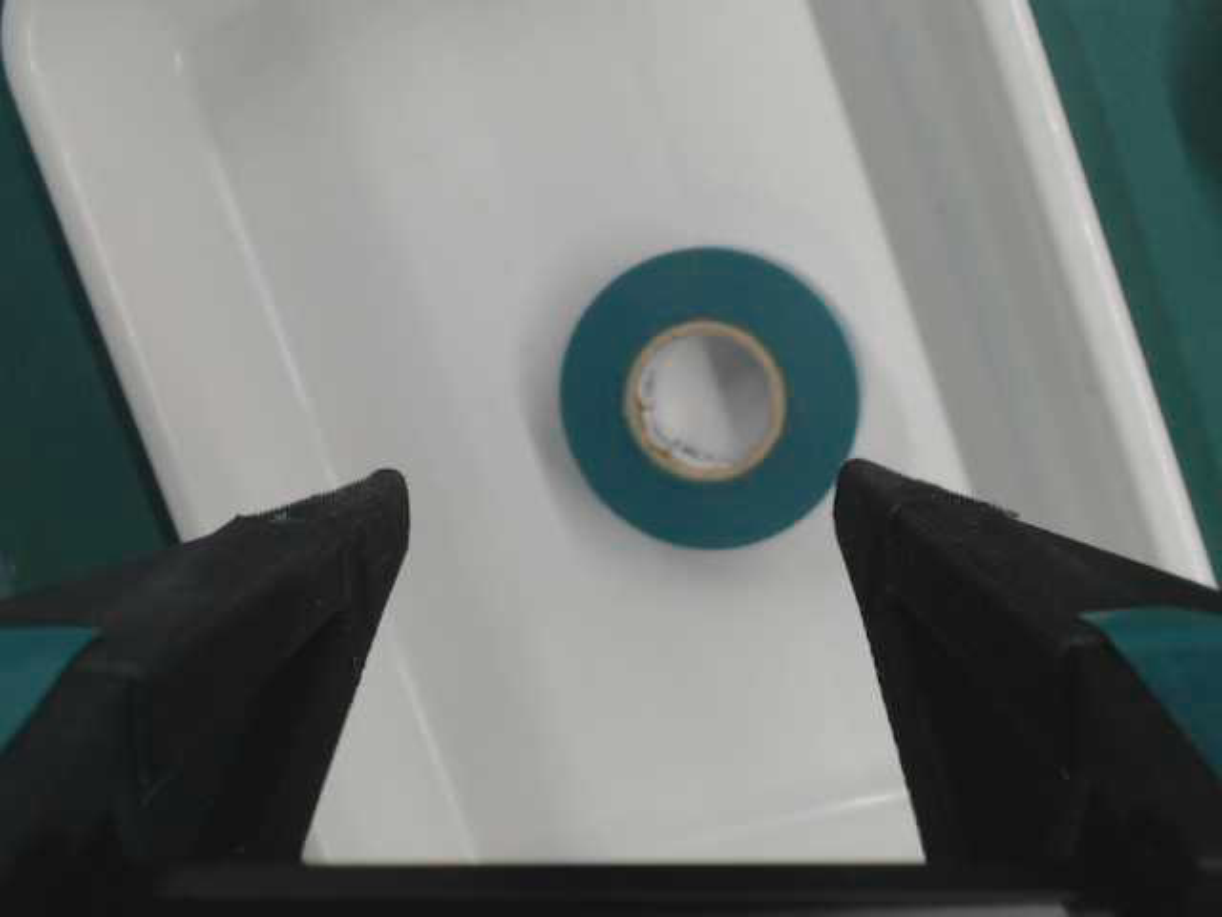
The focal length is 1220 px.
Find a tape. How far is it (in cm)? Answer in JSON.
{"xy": [709, 514], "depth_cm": 28.3}
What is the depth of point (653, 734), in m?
0.319
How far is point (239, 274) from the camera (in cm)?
32.4
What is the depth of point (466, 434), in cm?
31.9
